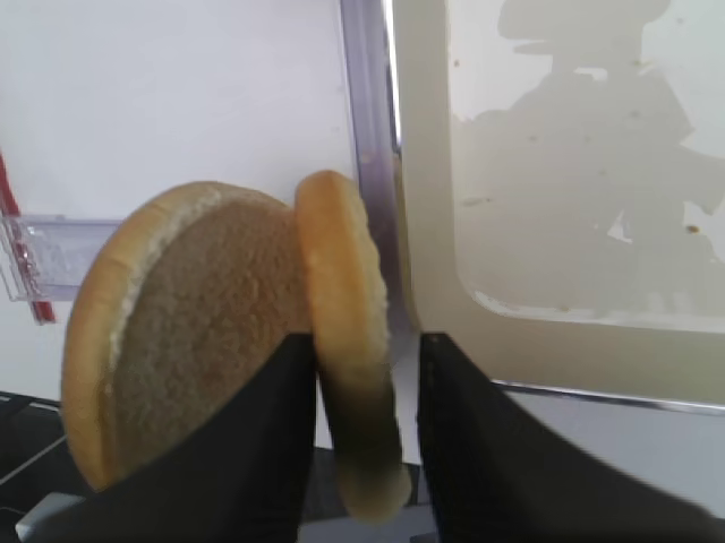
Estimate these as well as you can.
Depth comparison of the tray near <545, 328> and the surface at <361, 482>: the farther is the tray near <545, 328>.
